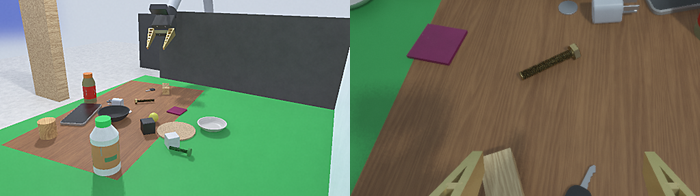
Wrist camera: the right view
**Question:** How far is the plug from the end of the gripper fingers? Measure in meters.
**Answer:** Approximately 0.26 m.

**Question:** If the gripper were to line up with the key, would it shift left or right?
**Answer:** Right.

**Question:** Could you work out the full three-part move from my fingertips to the coin at pixel (x=567, y=7)? Measure in meters.
**Answer:** Right 0.00 m / up 0.01 m / forward 0.29 m.

**Question:** How far must the arm move sideways so the gripper is aligned with the tile at pixel (x=437, y=44)? Measure in meters.
**Answer:** Left 0.14 m.

**Question:** Is the gripper currently to the right of the bolt at pixel (x=551, y=62), so that it must move left? Write 1 for yes and 0 for no.
**Answer:** 1

**Question:** Tell me whether the jaws would still fall short of the tile at pixel (x=437, y=44) once pushed 0.1 m along their axis. Write 1 for yes and 0 for no.
**Answer:** 1

